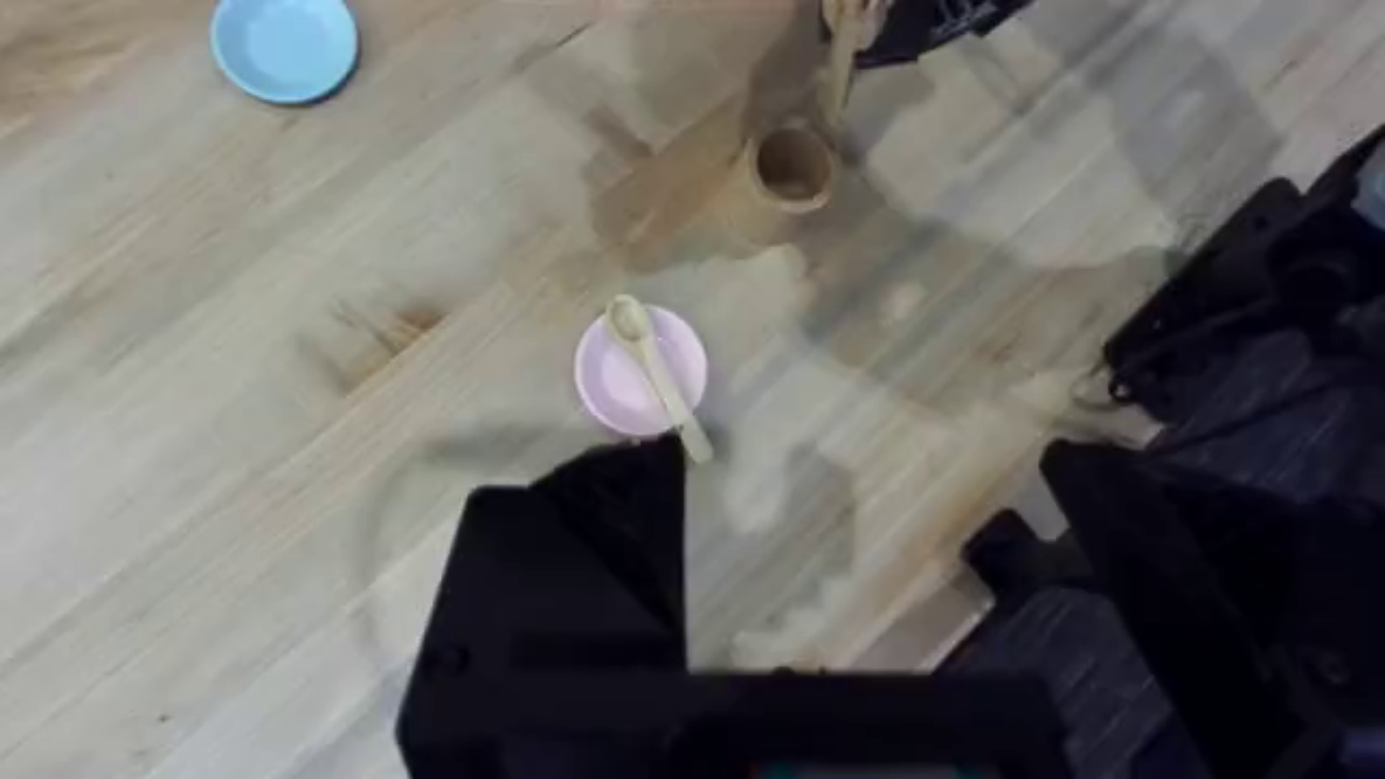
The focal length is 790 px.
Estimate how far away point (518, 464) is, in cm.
46.2
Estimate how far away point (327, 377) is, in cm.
45.0
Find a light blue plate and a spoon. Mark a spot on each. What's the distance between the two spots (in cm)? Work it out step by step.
Light blue plate: pixel (286, 42), depth ≈ 46.3 cm
Spoon: pixel (628, 317), depth ≈ 46.6 cm
Offset across the image ≈ 25.8 cm
Depth offset = 46.6 - 46.3 = 0.3 cm
Total distance = sqrt(offset across the image^2 + depth offset^2) = sqrt(25.8^2 + 0.3^2) = 25.8 cm
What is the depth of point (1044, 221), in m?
0.54
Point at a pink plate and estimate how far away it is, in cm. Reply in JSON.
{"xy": [622, 403], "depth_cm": 47.1}
